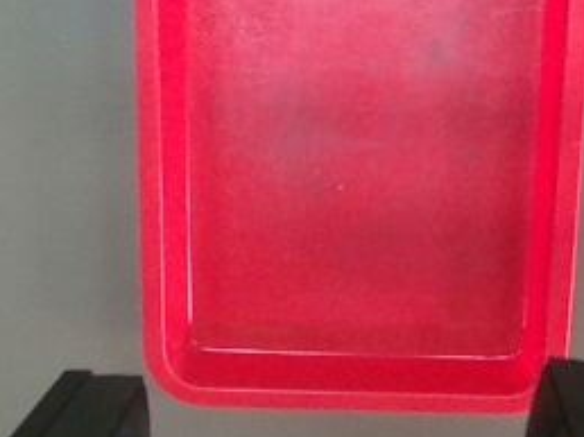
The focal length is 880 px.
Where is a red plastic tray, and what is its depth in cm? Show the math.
Pixel: (363, 35)
Edges: (140, 131), (581, 142)
Size in the image = sqrt((581 - 140)**2 + (142 - 131)**2) = 441 px
Real size ~ 26.3 cm
Depth = focal length * real size / size in the image = 880 * 26.3 / 441 = 52.5 cm
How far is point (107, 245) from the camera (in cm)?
56.2
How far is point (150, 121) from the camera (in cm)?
52.0
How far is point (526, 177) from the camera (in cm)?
55.2
